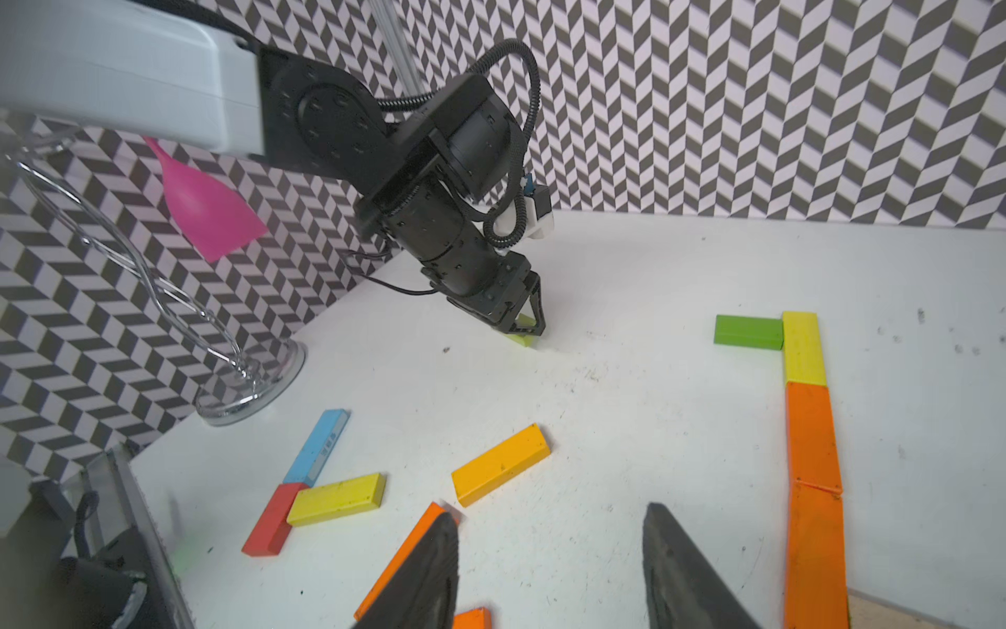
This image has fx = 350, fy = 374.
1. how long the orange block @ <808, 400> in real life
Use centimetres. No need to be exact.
Roughly 8 centimetres at its longest.
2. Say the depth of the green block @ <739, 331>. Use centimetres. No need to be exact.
I'd say 35 centimetres.
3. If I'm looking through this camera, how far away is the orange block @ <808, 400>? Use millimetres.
288 millimetres, roughly.
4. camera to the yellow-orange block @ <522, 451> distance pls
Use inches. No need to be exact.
Depth: 12 inches.
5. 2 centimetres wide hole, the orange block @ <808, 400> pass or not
No
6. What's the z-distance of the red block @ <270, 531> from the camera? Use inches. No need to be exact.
About 13 inches from the camera.
